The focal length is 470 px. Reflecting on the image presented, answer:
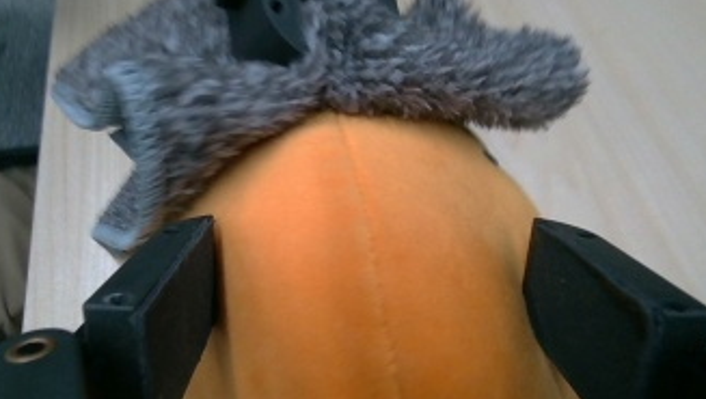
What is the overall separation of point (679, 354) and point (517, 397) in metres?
0.03

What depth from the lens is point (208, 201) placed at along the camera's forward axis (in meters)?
0.11

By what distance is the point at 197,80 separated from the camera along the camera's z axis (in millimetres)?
102

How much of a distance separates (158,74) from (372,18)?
0.05m

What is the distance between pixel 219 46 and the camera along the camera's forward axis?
0.386 feet

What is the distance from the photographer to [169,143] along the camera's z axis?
0.335ft

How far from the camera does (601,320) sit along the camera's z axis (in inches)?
2.86

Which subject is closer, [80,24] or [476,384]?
[476,384]

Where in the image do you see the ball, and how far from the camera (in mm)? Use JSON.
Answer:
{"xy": [363, 309], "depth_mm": 93}

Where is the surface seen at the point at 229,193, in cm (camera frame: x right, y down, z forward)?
(-3.0, -0.2, 11.1)

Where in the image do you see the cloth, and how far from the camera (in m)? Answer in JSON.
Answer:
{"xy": [342, 59], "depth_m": 0.108}

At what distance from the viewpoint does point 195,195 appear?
0.12 meters

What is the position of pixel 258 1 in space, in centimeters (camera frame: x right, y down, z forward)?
(-2.1, -4.3, 10.2)

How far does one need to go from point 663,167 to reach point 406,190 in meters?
0.22

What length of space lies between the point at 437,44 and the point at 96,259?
0.17 metres

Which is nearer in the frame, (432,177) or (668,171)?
(432,177)

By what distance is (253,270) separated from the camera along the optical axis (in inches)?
3.62

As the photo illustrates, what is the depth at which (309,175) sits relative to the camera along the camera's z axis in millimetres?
104
